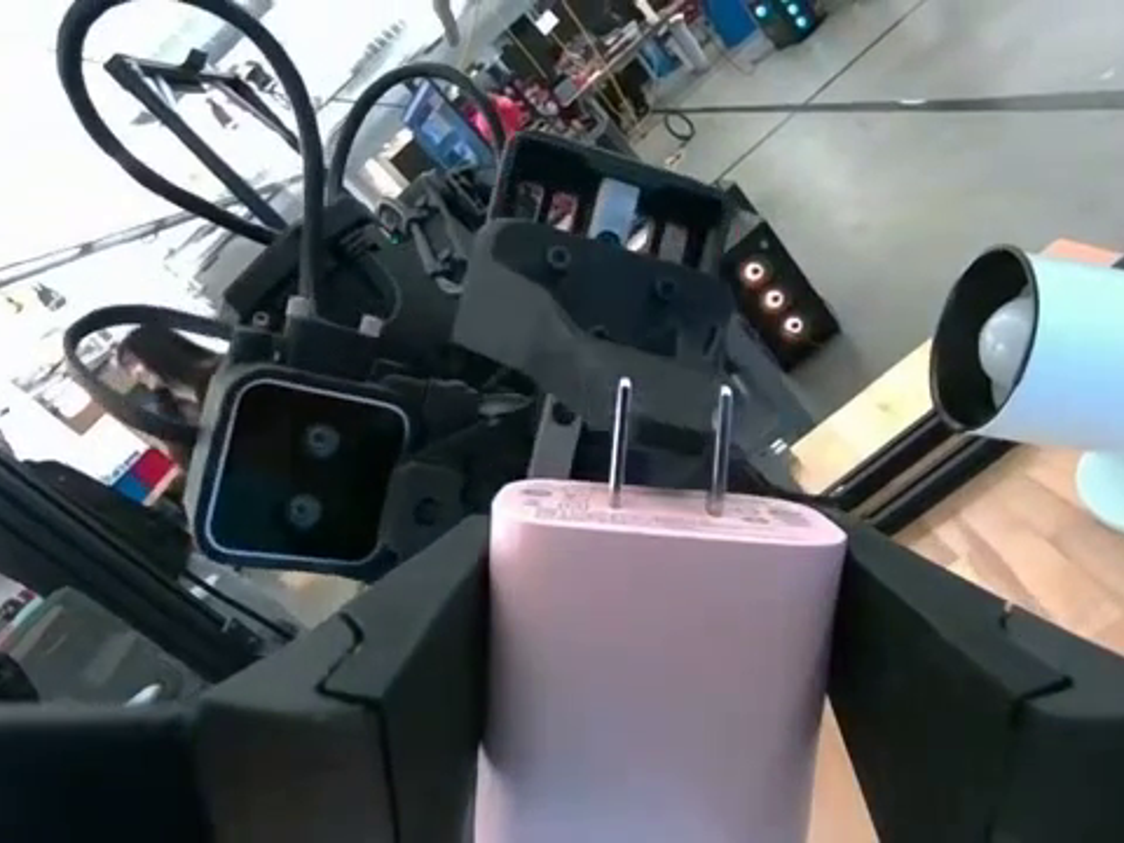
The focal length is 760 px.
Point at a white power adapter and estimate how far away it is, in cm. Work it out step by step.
Pixel: (666, 588)
Endpoints: (493, 608), (830, 625)
Apparent span = √((830 - 493)² + (625 - 608)²) = 337 px
Actual span ≈ 3.9 cm
Depth = focal length × actual span / apparent span = 760 × 3.9 / 337 = 8.8 cm
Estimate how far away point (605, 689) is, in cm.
8.5
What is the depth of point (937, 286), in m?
2.41
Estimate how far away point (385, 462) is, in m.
0.20
